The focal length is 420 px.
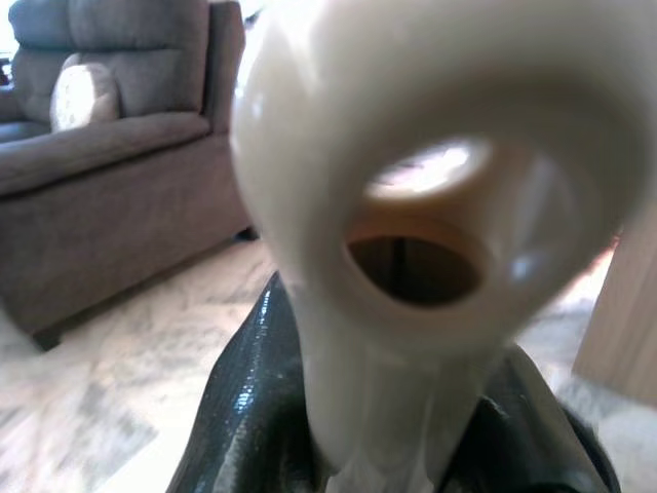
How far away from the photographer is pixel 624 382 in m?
0.83

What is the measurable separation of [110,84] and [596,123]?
1289 mm

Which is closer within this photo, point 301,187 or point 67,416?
point 301,187

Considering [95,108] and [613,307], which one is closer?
[613,307]

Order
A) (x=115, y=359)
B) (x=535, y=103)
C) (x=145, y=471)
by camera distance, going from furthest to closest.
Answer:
1. (x=115, y=359)
2. (x=145, y=471)
3. (x=535, y=103)

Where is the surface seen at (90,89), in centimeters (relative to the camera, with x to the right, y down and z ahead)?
(-62.2, -39.8, 106.6)

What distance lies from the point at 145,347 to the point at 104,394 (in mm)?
144

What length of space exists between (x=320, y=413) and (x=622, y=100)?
5.6cm

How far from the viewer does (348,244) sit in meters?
0.06

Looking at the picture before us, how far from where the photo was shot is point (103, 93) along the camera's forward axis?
1078 mm

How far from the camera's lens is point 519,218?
0.192 feet

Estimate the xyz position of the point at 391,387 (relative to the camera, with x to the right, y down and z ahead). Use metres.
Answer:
(0.008, 0.019, 0.056)

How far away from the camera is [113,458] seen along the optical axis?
783 mm

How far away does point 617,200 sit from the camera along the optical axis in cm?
5.6

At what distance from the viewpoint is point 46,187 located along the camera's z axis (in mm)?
848

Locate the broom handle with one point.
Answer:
[431, 154]

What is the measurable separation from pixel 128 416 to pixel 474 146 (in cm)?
97.5

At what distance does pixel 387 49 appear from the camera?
4.7 cm
